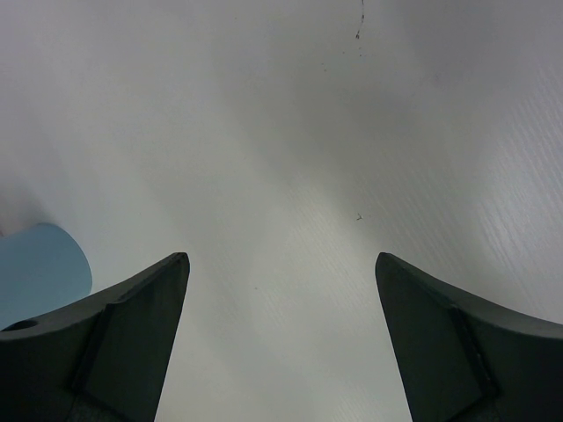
How long would a straight line from the surface at [246, 172] to the surface at [536, 163] be?
19.3 centimeters
Seen from the camera, which is farther off, the surface at [154, 94] or the surface at [536, 163]?
the surface at [154, 94]
How much more depth does the surface at [40, 168] have than the surface at [390, 245]?
11.7 centimeters
How far does the surface at [246, 172] lie from the point of view of this shot?
27.4 centimeters
70 centimeters: is the surface at [9, 254] farther than that from the camera? Reply YES or NO.
NO
